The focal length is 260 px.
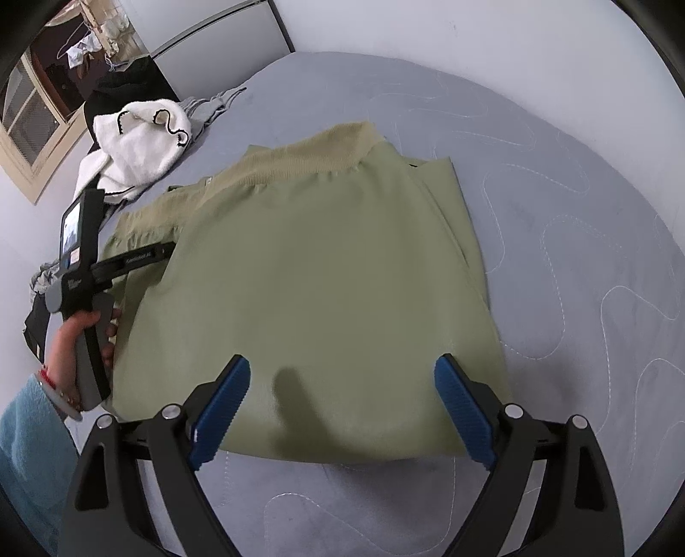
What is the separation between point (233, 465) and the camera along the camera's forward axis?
14.0 centimetres

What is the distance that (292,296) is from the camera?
0.559ft

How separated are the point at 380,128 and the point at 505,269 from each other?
0.214m

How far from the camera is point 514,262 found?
15.9 centimetres

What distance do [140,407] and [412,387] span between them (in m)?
0.213

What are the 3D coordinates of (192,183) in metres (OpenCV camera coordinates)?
(-0.235, -0.162, 0.348)

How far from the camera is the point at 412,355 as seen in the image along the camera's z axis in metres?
0.137

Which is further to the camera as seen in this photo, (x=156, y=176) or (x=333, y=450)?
(x=156, y=176)

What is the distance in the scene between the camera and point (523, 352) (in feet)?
0.436

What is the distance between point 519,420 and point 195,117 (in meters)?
0.782

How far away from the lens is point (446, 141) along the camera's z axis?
0.226 meters

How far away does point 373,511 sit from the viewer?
0.108 meters

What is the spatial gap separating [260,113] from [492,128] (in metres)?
0.419

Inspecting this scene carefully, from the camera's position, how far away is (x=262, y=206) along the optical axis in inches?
8.67

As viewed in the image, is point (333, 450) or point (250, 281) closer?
point (333, 450)

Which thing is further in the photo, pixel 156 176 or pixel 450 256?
pixel 156 176

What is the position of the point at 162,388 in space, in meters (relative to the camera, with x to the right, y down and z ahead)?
(-0.138, 0.080, 0.159)
